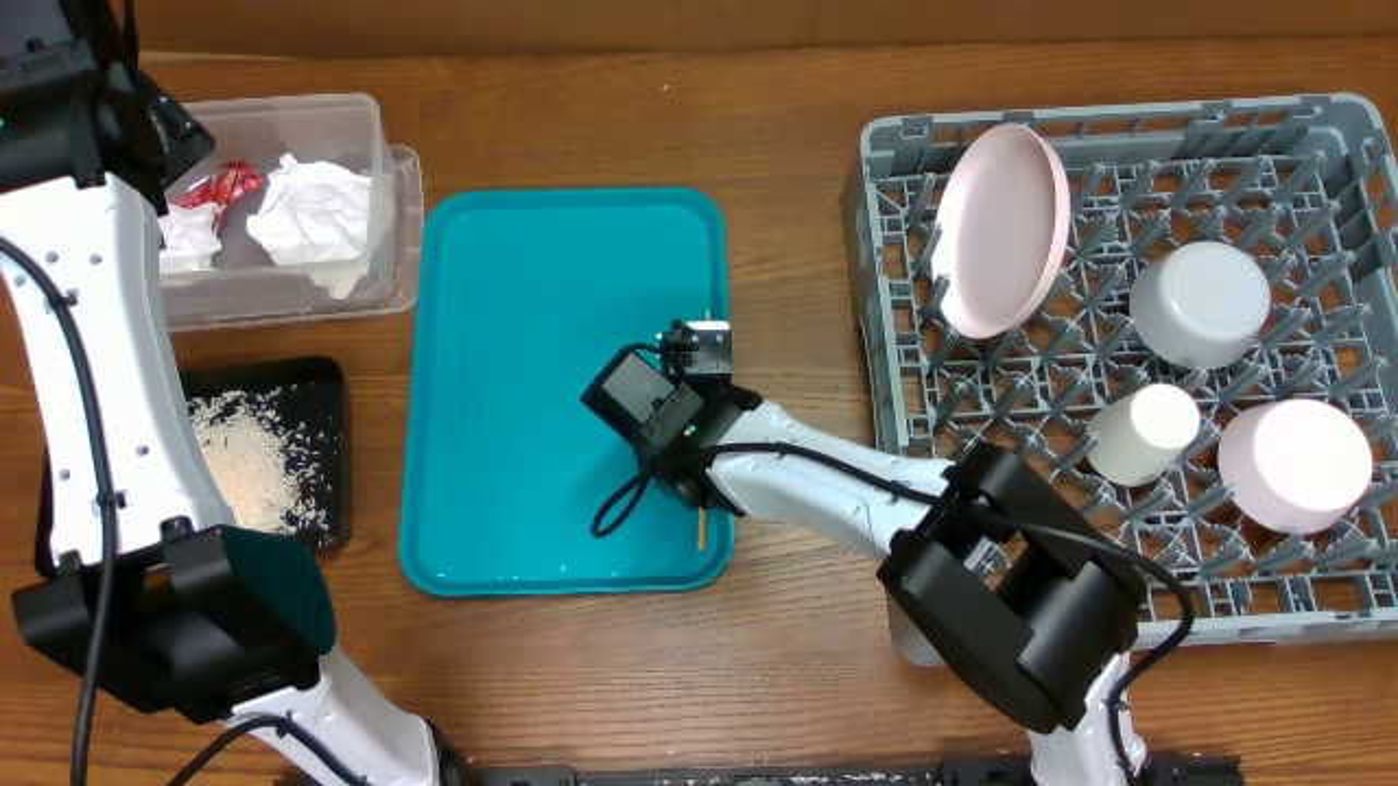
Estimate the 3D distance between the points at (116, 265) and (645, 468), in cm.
46.6
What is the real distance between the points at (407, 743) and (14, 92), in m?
0.435
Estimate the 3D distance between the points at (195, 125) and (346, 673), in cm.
38.2
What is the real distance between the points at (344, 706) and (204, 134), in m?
0.395
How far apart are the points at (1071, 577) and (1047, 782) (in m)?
0.238
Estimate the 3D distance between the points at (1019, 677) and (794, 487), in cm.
16.2
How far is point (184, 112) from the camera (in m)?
0.671
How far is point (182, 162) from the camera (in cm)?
65.4
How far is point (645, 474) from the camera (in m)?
0.848
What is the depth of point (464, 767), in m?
0.715
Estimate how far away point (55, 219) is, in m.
0.453
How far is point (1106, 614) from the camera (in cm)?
49.7
